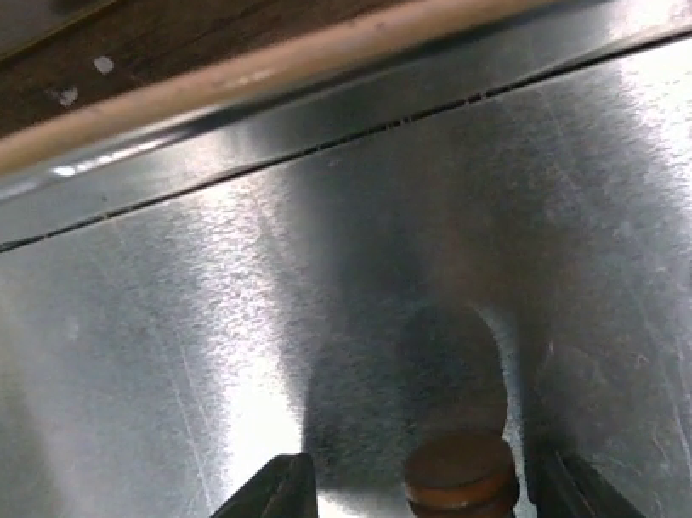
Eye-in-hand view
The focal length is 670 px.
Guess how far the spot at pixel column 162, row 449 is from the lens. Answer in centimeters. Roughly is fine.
11 centimeters

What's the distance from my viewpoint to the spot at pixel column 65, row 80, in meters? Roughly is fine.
0.11 meters

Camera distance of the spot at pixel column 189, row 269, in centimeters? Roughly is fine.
10 centimeters

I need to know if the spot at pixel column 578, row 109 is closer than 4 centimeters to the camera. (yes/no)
no

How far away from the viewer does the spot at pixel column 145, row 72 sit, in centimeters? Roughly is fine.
11 centimeters

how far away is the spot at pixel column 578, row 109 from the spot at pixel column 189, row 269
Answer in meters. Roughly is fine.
0.06 meters

